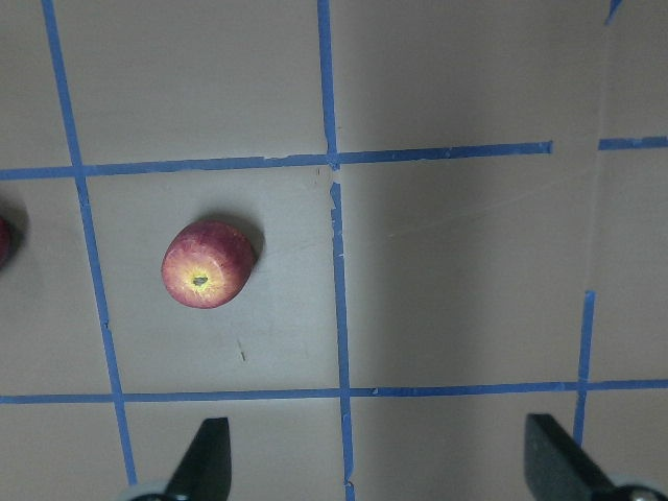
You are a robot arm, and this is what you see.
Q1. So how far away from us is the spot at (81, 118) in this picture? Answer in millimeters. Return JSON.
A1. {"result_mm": 441}

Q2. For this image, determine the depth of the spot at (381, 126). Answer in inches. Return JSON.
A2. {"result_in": 17.0}

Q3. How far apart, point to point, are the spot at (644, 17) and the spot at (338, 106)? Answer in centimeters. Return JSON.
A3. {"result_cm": 26.5}

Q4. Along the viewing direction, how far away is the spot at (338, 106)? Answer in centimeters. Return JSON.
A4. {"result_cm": 42.9}

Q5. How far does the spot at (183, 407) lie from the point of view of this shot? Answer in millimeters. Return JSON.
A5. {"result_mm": 513}

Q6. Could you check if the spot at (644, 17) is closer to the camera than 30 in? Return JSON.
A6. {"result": true}

